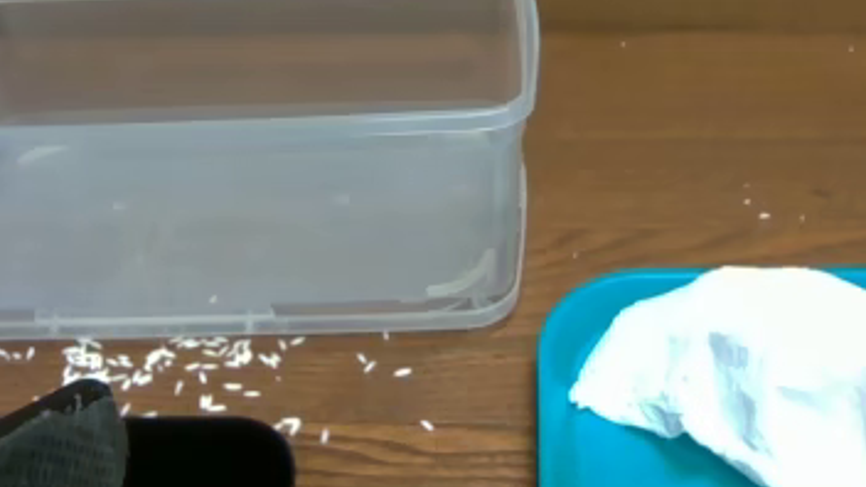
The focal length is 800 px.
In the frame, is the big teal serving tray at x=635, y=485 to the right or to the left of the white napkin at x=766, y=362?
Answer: left
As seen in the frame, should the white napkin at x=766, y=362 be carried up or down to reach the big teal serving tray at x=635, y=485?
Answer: down
